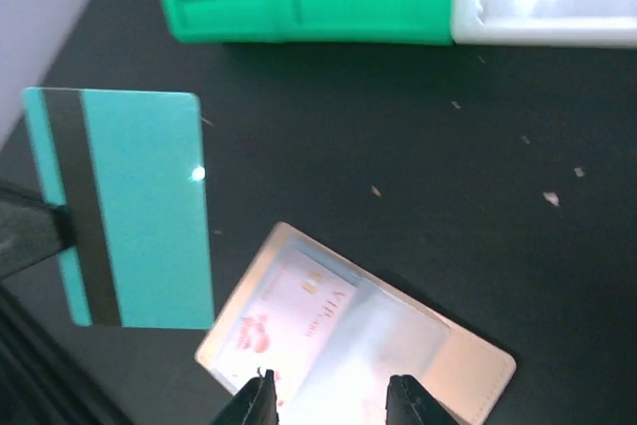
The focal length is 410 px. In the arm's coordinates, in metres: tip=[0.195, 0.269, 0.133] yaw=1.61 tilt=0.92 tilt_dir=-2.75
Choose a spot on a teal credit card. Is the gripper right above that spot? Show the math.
Teal credit card: at (119, 158)
Spot straight below the gripper: (435, 409)
Offset right in the picture ≈ -0.066 m
Offset up in the picture ≈ 0.073 m
Picture right, in the arm's axes = (cos(yaw), sin(yaw)) = (cos(1.61), sin(1.61)) = (-0.039, 0.999)
Picture up, in the arm's axes = (-sin(yaw), cos(yaw)) = (-0.999, -0.039)
Move = offset right × picture right + offset up × picture up = -0.066 × (-0.039, 0.999) + 0.073 × (-0.999, -0.039) = (-0.070, -0.069) m
Target = tip + move = (0.195, 0.269) + (-0.070, -0.069) = (0.125, 0.200) m
Length of the move = √((-0.070)² + (-0.069)²) = 0.098 m
Lined up (within 0.02 m)? 0.098 ≥ 0.02, so no
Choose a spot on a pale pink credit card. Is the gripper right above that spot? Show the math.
Pale pink credit card: at (285, 326)
Spot straight below the gripper: (435, 409)
Offset right in the picture ≈ -0.077 m
Offset up in the picture ≈ 0.044 m
Picture right, in the arm's axes = (cos(yaw), sin(yaw)) = (cos(1.61), sin(1.61)) = (-0.039, 0.999)
Picture up, in the arm's axes = (-sin(yaw), cos(yaw)) = (-0.999, -0.039)
Move = offset right × picture right + offset up × picture up = -0.077 × (-0.039, 0.999) + 0.044 × (-0.999, -0.039) = (-0.041, -0.079) m
Target = tip + move = (0.195, 0.269) + (-0.041, -0.079) = (0.154, 0.190) m
Length of the move = √((-0.041)² + (-0.079)²) = 0.089 m
Lined up (within 0.02 m)? 0.089 ≥ 0.02, so no
